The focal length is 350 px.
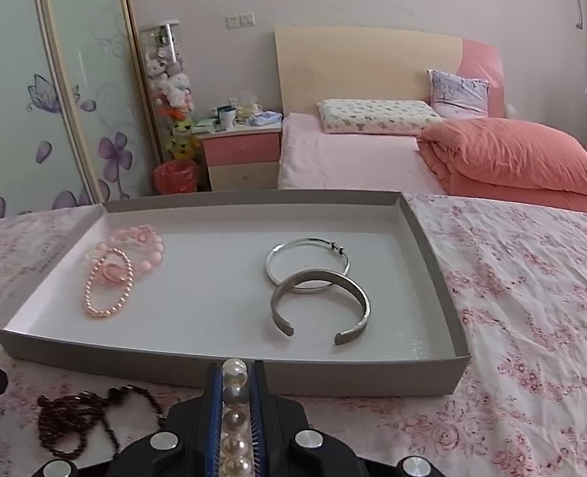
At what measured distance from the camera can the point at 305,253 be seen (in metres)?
0.297

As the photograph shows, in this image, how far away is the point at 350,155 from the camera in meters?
1.405

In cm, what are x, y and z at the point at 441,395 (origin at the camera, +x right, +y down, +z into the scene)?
(8.9, 8.6, 17.4)

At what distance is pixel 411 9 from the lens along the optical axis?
1736 mm

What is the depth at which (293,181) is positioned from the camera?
3.971 feet

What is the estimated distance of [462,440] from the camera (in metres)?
0.148

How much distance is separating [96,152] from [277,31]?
1235mm

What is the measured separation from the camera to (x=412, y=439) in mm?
152

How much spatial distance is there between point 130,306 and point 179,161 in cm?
192.9

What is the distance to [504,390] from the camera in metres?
0.170

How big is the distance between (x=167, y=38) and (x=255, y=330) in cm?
204.2

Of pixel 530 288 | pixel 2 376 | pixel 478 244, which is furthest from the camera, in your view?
pixel 478 244

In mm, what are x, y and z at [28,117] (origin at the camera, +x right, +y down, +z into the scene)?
(-995, -523, 1014)

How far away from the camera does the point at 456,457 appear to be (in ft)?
0.459

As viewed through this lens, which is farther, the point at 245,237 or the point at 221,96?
the point at 221,96

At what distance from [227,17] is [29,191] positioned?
5.010ft

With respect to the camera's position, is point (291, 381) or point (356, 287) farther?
point (356, 287)

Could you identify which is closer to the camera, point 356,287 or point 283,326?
point 283,326

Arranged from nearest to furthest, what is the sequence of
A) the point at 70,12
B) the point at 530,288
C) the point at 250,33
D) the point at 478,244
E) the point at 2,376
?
the point at 2,376 → the point at 530,288 → the point at 478,244 → the point at 70,12 → the point at 250,33

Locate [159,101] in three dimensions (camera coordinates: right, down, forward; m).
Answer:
(-0.768, -0.854, 1.883)

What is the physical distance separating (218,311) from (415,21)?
2259 mm

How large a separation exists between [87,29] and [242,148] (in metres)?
1.100

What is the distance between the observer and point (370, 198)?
0.332m
